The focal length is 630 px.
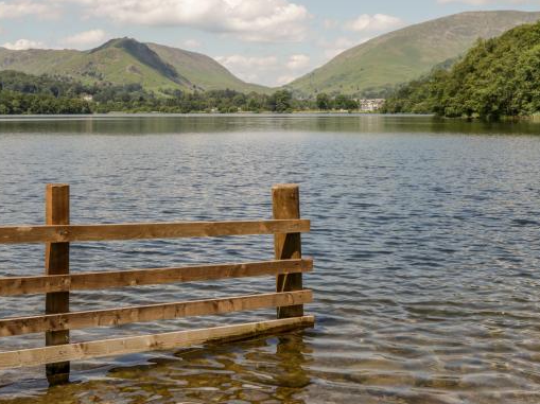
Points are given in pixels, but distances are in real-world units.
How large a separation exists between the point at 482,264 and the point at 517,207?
14.0m

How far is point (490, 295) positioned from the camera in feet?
53.2

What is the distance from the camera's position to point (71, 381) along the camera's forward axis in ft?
33.7

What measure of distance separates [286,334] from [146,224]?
3.99 m

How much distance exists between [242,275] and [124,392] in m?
2.88

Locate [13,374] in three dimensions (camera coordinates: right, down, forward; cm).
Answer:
(-427, 287, 1060)

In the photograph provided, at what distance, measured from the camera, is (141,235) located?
1039 cm

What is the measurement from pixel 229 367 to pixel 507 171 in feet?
142

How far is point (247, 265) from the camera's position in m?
11.5

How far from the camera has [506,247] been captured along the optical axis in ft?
74.3

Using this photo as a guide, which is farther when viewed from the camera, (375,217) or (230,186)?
(230,186)

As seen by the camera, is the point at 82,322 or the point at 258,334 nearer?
the point at 82,322

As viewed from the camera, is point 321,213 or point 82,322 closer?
point 82,322

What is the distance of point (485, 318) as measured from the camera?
14.2 m

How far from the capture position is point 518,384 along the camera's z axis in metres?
10.3

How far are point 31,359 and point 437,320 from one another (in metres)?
8.47

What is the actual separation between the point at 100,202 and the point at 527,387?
29133 millimetres

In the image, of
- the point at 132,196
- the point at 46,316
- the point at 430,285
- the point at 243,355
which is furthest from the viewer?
the point at 132,196

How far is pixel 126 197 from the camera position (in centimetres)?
3758

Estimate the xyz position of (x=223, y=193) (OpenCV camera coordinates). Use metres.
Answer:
(-2.95, -0.54, 40.06)

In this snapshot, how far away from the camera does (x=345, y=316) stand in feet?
46.8

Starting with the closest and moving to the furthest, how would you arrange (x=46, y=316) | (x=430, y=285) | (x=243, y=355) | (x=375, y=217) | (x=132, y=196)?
(x=46, y=316) < (x=243, y=355) < (x=430, y=285) < (x=375, y=217) < (x=132, y=196)

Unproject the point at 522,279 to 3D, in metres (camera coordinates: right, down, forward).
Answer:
(7.01, 2.14, 17.91)
